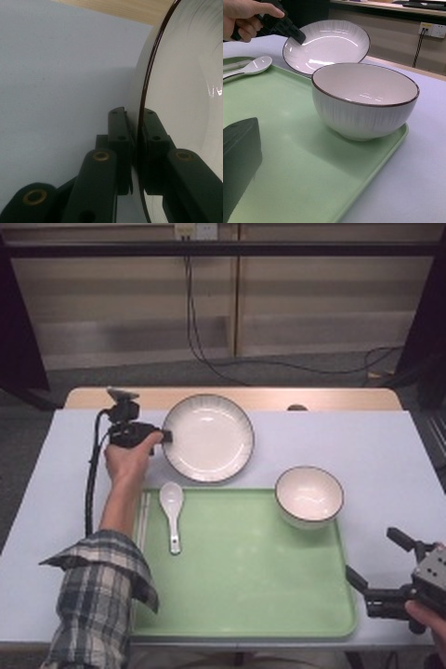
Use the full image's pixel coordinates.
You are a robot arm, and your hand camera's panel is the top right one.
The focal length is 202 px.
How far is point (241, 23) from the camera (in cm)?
37.3
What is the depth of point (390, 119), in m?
0.19
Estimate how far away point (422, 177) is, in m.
0.20
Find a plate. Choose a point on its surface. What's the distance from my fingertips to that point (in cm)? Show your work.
Where the fingertips would meet: pixel (354, 127), depth ≈ 11.2 cm
Plate: pixel (328, 44), depth ≈ 46.1 cm
Ahead = object depth - fingertip depth = 46.1 - 11.2 = 34.9 cm
Right of the fingertips ≈ -3.2 cm
Down from the fingertips ≈ -16.4 cm
Distance = sqrt(ahead^2 + right^2 + down^2) = sqrt(34.9^2 + (-3.2)^2 + (-16.4)^2) = 38.7 cm
